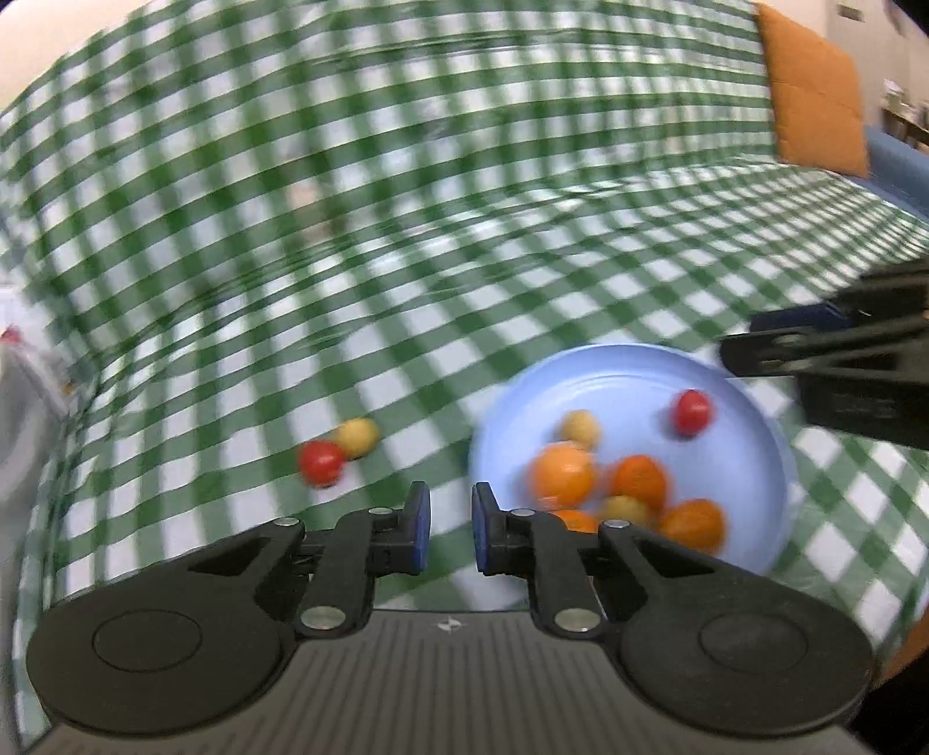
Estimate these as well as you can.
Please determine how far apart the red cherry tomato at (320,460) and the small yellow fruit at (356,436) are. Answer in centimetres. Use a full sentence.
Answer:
The vector from the red cherry tomato at (320,460) to the small yellow fruit at (356,436) has a length of 3.1 centimetres.
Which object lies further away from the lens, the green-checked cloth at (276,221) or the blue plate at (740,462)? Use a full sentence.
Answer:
Between the blue plate at (740,462) and the green-checked cloth at (276,221), the one that lies farther from the camera is the green-checked cloth.
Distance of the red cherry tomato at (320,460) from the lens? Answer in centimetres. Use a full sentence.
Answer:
The distance from the camera to the red cherry tomato at (320,460) is 27.9 centimetres.
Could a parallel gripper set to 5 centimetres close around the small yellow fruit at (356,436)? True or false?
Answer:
true
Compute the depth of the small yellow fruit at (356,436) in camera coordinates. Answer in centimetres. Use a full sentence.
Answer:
As far as I can tell, the small yellow fruit at (356,436) is 29.7 centimetres from the camera.
